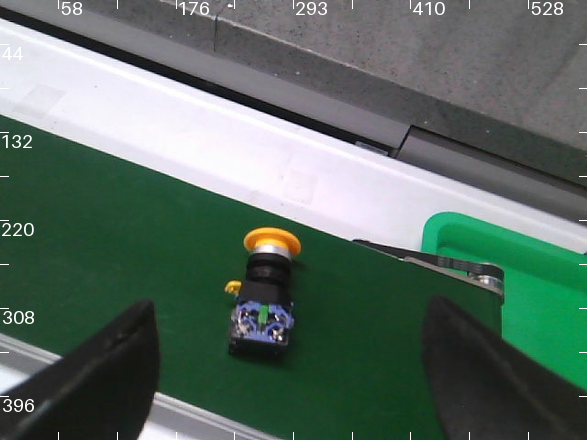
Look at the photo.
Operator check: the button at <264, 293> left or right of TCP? Left.
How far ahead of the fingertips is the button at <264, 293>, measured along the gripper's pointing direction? 140mm.
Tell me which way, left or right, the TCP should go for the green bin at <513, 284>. Right.
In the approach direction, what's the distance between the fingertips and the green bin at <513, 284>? 281mm.
